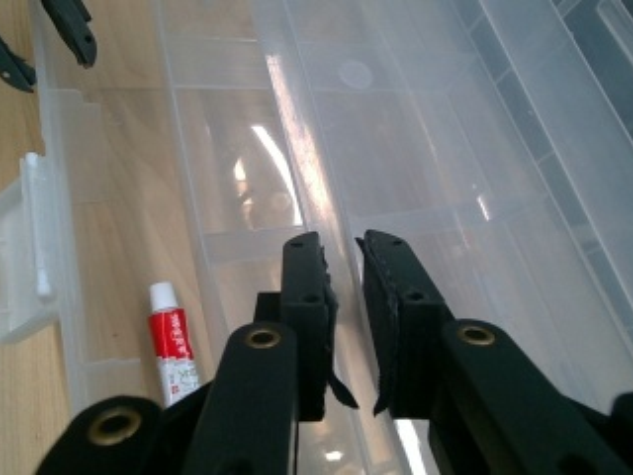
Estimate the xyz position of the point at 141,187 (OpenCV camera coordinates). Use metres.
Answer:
(-0.118, -0.034, 0.286)

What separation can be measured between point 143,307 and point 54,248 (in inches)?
4.07

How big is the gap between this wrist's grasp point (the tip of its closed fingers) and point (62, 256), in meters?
0.111

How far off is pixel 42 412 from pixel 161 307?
7.8cm

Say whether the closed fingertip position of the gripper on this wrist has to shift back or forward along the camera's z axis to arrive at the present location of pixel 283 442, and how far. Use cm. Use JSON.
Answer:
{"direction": "back", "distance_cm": 6.2}

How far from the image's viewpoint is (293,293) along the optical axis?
8.2 cm

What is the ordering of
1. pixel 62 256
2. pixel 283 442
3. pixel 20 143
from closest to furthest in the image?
1. pixel 283 442
2. pixel 62 256
3. pixel 20 143

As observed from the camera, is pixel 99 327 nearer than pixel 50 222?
No

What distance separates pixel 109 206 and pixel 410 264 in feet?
0.784

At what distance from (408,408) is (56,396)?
214 millimetres

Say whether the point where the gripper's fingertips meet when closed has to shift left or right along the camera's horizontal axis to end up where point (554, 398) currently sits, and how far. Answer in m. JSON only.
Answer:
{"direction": "right", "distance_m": 0.026}

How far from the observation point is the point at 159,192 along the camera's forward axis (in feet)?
0.948

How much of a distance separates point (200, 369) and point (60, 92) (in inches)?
6.43

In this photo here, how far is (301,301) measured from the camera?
0.080 metres

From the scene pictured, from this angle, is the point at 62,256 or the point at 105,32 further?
the point at 105,32

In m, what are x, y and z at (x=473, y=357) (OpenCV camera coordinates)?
(0.024, 0.018, 0.066)

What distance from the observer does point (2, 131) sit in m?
0.269

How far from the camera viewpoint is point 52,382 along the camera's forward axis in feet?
0.730

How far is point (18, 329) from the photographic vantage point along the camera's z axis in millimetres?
170

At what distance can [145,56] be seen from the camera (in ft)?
1.092

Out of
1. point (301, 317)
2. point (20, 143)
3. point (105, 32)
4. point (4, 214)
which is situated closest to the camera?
point (301, 317)

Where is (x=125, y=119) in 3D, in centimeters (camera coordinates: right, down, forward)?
(-13.7, -8.4, 30.3)

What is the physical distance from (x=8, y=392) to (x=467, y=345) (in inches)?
9.50

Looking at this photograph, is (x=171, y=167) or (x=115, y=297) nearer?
(x=115, y=297)

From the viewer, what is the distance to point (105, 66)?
317 mm

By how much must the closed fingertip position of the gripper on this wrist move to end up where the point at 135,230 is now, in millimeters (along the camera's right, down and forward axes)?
(-122, -13, 160)

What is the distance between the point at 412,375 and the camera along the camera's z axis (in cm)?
8.0
